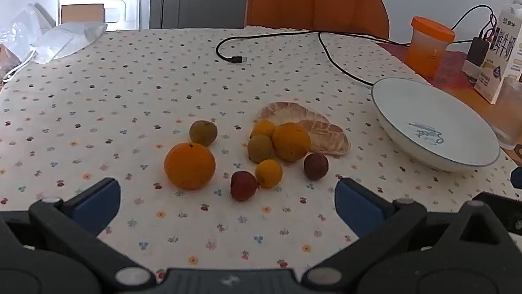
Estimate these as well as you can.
To crop this photo so the small orange fruit at <190, 165> is cut out but the orange-lidded cup stays in, which side should be trimmed: right or left?
a: right
b: left
Answer: b
Scanning this photo from top to bottom, which of the small orange fruit at <190, 165> or the orange-lidded cup do you reach last?
a: the small orange fruit
b: the orange-lidded cup
Answer: a
If a robot asked for the item further right, in the camera's view, chose wrongly, which did it take, the small orange fruit at <190, 165> or the orange-lidded cup?
a: the small orange fruit
b: the orange-lidded cup
Answer: a
If you had to point to where the milk carton at <498, 68> is, would you point right or left of centre?
a: left
b: right
Answer: b
If the white plastic bag at <24, 30> gets towed away from the middle of the image, which side goes first, right or left?
a: right
b: left
Answer: b
If a hand at the photo's centre retreats from the white plastic bag at <24, 30>, does it go right or left?
a: left
b: right
Answer: b
